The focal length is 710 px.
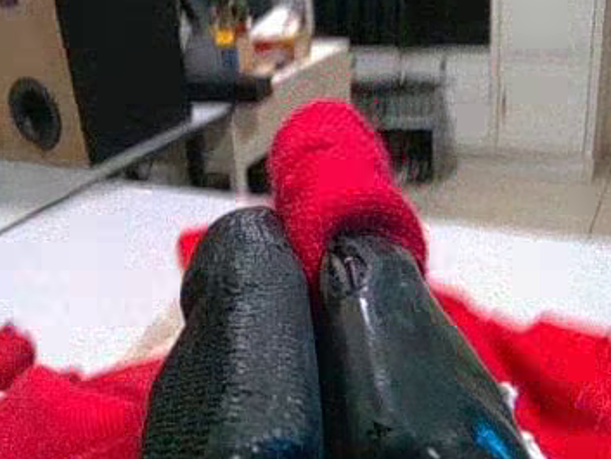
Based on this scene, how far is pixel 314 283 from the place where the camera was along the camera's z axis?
0.081 m

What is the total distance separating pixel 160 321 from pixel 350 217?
41.4cm

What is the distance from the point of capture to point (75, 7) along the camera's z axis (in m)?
0.894

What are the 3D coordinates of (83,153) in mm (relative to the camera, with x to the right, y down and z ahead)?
(-308, -106, 950)

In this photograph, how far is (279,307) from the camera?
0.229 feet

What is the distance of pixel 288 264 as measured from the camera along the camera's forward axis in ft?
0.254

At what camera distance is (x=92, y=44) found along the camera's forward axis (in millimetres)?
929

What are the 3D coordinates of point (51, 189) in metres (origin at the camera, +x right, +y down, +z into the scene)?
(-0.336, -0.052, 0.902)

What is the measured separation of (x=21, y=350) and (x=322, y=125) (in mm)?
303

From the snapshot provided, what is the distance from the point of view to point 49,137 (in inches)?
38.18

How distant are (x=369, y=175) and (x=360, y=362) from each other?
0.098 ft

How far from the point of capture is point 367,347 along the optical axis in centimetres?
6.7

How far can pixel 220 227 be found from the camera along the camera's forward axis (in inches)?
3.32

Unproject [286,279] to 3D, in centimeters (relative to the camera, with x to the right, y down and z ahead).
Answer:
(-0.2, 0.5, 7.4)

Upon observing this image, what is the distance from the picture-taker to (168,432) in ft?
0.200

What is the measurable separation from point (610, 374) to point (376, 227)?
460 millimetres
